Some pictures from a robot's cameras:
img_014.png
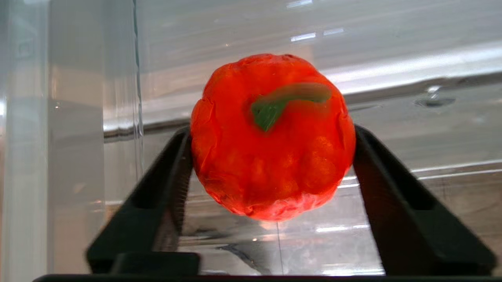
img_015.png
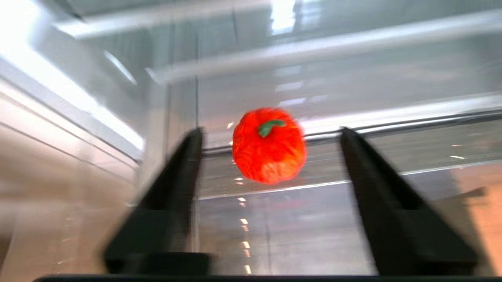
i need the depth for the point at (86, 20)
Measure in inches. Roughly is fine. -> It's 8 inches away.
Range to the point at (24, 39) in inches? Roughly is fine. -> It's about 7 inches away.
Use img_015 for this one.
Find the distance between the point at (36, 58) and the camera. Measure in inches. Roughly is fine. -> I'd say 8 inches.
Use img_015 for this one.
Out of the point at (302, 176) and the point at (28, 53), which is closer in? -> Should be the point at (28, 53).
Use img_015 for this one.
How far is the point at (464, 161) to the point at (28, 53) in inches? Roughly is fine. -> Looks like 18 inches.
